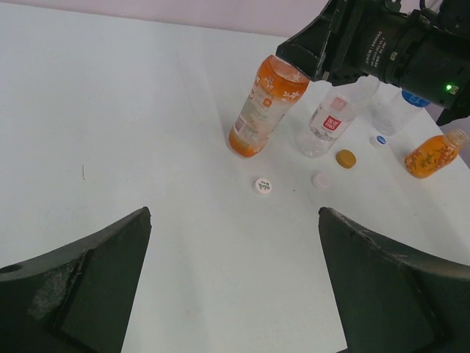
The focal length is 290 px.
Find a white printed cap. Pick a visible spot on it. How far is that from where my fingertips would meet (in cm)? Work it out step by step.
Where the fingertips would meet: pixel (233, 212), depth: about 14.9 cm
White printed cap: pixel (261, 187), depth: about 48.0 cm
Ahead = object depth - fingertip depth = 48.0 - 14.9 = 33.1 cm
Right of the fingertips: about 4.2 cm
Down from the fingertips: about -0.4 cm
Straight-line distance = sqrt(ahead^2 + right^2 + down^2) = sqrt(33.1^2 + 4.2^2 + (-0.4)^2) = 33.4 cm
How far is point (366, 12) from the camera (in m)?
0.261
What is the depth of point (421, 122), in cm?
75.2
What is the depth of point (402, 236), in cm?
52.7
